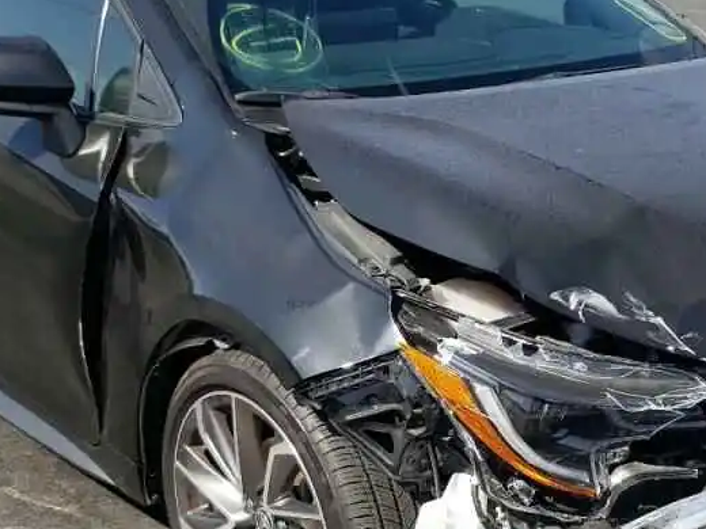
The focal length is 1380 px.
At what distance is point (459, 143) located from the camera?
2.79 m

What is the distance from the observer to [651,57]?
11.9 ft

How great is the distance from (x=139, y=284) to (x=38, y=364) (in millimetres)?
558

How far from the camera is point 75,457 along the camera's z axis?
3369 mm

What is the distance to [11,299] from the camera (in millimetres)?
3401

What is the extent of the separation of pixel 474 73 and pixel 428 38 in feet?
0.63

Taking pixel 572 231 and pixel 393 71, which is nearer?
pixel 572 231

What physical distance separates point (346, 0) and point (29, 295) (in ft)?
3.45

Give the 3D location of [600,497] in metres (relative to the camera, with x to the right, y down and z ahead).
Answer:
(0.40, 0.37, 2.16)

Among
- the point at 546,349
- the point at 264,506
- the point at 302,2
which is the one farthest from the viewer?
the point at 302,2

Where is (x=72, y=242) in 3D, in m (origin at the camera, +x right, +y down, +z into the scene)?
(-0.63, -0.05, 3.13)

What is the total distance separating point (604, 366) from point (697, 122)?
0.99m

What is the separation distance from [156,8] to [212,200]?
1.82 feet

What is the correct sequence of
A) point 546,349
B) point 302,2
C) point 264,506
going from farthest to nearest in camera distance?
point 302,2 → point 264,506 → point 546,349

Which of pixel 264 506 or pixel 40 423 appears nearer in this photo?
pixel 264 506

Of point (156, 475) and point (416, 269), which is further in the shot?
point (156, 475)

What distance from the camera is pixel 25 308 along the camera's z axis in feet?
11.0

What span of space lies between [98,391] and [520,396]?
1298mm

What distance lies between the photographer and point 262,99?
2.98 m

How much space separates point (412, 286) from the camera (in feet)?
8.19

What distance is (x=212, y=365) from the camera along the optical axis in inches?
110

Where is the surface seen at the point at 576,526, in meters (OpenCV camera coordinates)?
(0.36, 0.42, 2.16)

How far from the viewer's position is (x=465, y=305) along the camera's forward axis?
241cm
